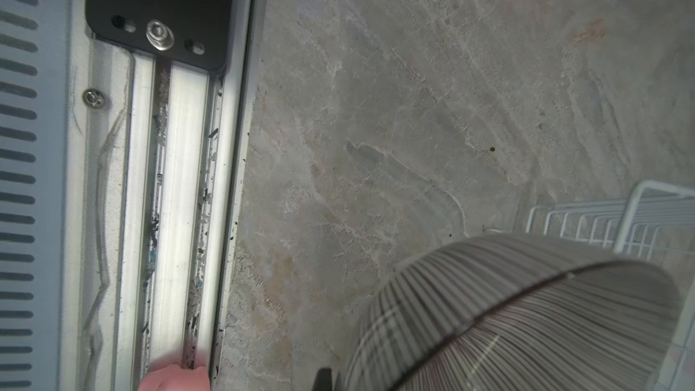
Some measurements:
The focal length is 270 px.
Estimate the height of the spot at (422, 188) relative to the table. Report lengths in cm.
0.0
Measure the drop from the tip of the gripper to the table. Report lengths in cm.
12.9
